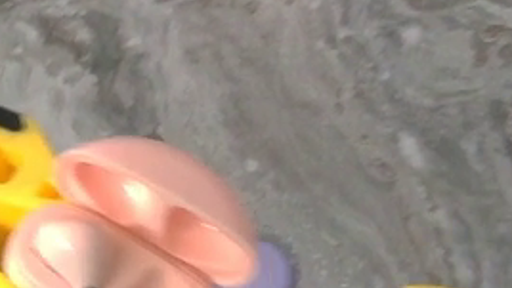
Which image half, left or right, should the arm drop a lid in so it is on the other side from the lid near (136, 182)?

right

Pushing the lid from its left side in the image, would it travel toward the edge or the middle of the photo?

the middle

